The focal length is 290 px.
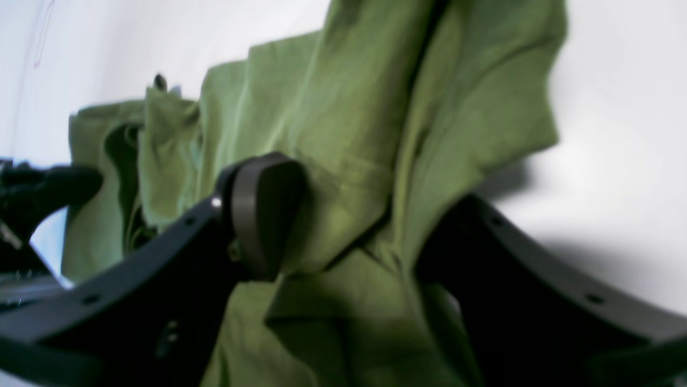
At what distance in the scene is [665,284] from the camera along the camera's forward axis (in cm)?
9.5
